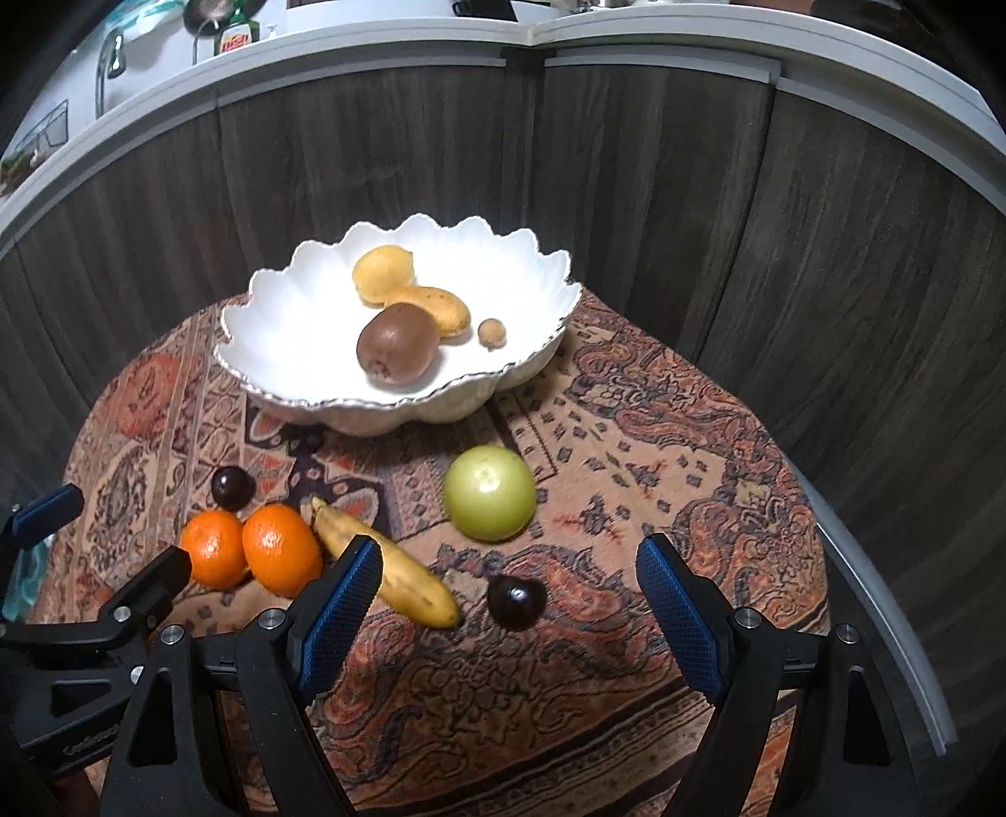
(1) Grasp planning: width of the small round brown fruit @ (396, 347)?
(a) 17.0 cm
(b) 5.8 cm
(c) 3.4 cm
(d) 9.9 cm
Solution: b
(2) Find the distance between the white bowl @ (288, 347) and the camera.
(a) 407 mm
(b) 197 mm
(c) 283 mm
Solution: c
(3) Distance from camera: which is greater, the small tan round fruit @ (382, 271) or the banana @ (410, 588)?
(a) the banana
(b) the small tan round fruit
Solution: b
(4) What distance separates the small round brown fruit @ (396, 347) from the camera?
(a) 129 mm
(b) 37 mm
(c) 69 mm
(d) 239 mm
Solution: d
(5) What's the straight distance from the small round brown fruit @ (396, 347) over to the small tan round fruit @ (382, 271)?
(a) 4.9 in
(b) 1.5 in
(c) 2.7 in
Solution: a
